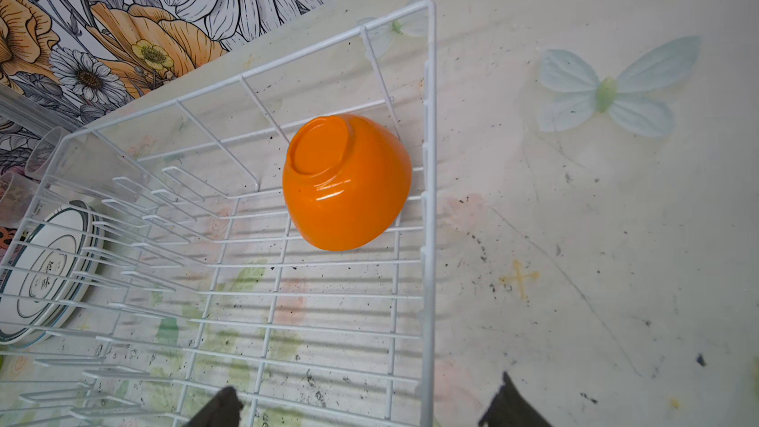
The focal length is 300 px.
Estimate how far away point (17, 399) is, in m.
0.415
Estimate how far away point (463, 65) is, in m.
0.308
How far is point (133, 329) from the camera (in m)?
0.368
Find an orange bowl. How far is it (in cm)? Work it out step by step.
Position in the image: (348, 170)
Edge pixels: (283, 182), (410, 182)
Apparent span = 410 - 283 = 127 px
Physical span ≈ 10.1 cm
Distance = focal length × physical span / apparent span = 300 × 10.1 / 127 = 23.9 cm
